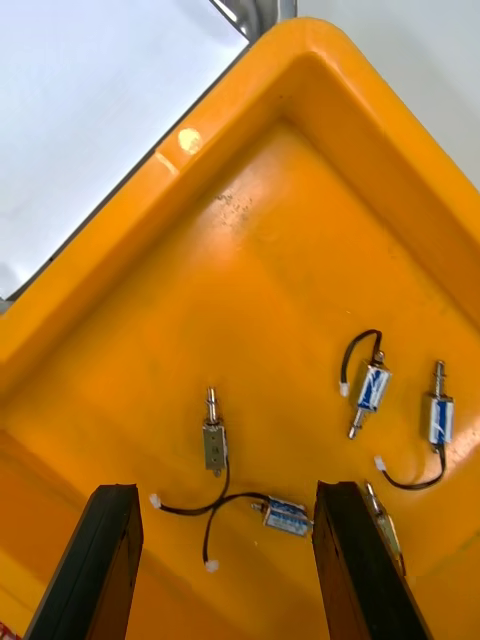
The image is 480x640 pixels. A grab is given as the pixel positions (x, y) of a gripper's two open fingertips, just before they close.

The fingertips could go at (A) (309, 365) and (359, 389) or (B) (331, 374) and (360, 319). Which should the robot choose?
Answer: A

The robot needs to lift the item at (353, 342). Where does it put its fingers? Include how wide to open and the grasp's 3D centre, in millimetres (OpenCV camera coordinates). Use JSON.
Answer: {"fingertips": [[317, 350], [362, 369]], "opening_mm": 32, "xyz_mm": [70, 32, 250]}

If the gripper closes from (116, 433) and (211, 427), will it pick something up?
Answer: No

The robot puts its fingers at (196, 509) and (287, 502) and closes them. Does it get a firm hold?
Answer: No

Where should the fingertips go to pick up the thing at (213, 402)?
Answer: [[187, 434], [244, 432]]

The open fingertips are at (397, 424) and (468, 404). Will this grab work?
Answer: Yes

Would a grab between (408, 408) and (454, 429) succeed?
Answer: Yes

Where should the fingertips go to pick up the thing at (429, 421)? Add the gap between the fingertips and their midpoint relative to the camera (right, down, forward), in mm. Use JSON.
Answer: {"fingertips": [[404, 422], [460, 418]], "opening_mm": 38, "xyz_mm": [135, 73, 260]}

